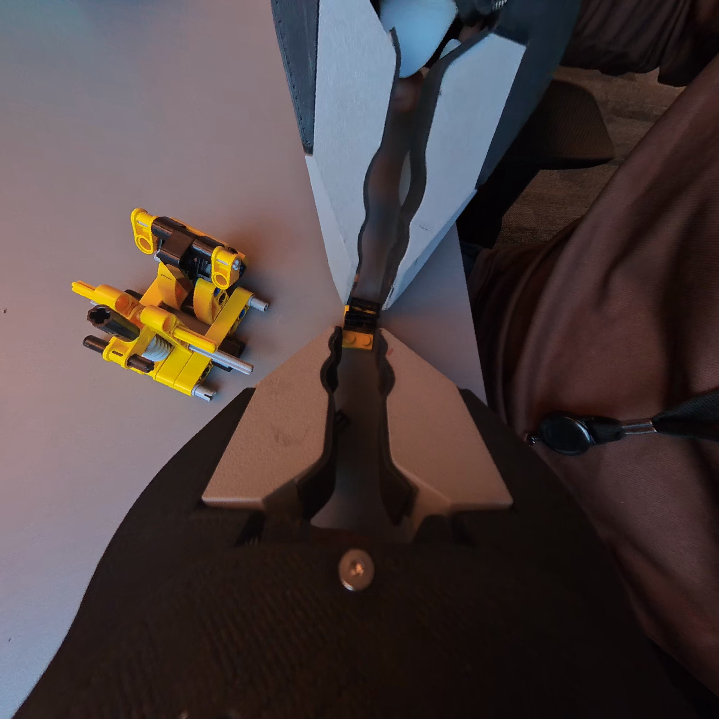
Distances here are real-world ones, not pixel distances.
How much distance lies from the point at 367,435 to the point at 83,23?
28.2cm

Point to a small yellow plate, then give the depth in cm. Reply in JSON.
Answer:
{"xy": [358, 340], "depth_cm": 15.1}

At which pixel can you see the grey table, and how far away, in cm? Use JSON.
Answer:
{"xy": [117, 117], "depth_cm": 16.3}

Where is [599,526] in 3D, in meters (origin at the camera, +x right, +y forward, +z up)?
(0.170, 0.214, -0.118)

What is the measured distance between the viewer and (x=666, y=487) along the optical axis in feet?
0.590

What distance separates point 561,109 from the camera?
30.3 cm

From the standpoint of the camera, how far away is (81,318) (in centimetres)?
13.5

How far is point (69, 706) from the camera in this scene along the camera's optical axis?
0.124 ft

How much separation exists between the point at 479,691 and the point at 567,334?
0.237m

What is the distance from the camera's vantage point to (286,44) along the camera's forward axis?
8.9 cm

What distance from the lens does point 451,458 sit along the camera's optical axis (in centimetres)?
7.3

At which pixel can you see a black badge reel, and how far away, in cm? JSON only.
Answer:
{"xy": [564, 433], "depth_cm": 21.1}

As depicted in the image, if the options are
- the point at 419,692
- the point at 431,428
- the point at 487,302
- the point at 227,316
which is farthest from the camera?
the point at 487,302

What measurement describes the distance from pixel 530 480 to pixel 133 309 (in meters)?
0.137

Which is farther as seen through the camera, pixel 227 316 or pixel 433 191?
pixel 227 316

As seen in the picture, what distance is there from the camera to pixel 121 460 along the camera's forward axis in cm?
12.5

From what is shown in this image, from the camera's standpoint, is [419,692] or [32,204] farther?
[32,204]

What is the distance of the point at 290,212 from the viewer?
168mm

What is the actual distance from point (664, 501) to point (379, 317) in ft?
0.672

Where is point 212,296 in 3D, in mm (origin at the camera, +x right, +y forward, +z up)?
(-62, 128, 27)
